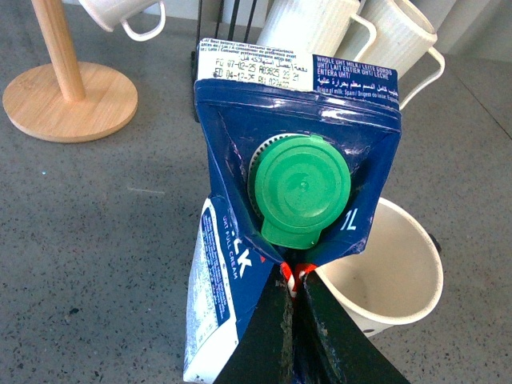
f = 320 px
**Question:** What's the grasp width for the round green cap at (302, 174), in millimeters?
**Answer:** roughly 28 millimeters

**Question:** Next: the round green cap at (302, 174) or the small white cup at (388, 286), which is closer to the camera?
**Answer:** the round green cap

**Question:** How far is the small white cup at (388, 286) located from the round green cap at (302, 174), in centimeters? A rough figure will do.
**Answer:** Estimated: 20 centimeters.

